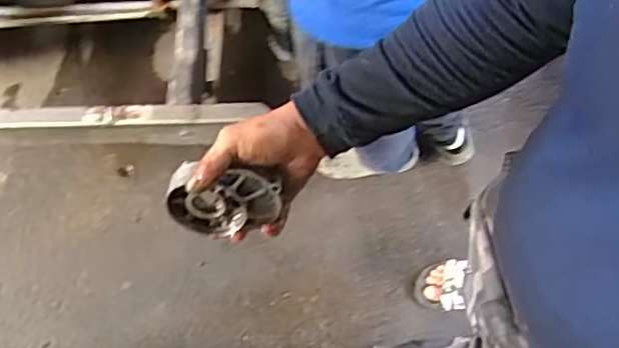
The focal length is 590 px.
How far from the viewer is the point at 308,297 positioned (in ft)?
4.749

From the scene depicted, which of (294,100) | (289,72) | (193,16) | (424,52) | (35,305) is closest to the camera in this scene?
(424,52)

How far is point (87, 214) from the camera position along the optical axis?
1.538m

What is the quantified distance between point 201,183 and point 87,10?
1.131 meters

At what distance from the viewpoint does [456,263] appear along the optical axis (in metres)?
1.418

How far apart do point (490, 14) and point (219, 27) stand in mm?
1109

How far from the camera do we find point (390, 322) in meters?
1.410

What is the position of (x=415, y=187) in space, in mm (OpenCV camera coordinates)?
(281, 36, 1570)

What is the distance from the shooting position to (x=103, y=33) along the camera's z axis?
1735 millimetres

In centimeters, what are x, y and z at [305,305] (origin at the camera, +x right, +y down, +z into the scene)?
(-0.9, 32.1, 143.8)

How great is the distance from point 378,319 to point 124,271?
0.636m

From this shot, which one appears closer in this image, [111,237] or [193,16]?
[193,16]

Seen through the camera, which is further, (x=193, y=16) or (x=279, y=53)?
(x=279, y=53)

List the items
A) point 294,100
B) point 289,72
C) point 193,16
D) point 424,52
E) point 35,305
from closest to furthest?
point 424,52
point 294,100
point 193,16
point 35,305
point 289,72

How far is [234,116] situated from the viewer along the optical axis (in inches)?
46.41

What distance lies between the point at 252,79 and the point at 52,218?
0.701 m

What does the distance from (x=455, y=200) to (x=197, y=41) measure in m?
0.769

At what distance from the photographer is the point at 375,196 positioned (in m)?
1.543

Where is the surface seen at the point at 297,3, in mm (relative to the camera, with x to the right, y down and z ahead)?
(-16, -238, 823)

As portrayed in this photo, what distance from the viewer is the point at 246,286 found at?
1.463 meters

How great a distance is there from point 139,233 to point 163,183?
166mm

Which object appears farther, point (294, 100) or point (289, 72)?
point (289, 72)

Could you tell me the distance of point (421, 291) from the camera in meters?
1.438
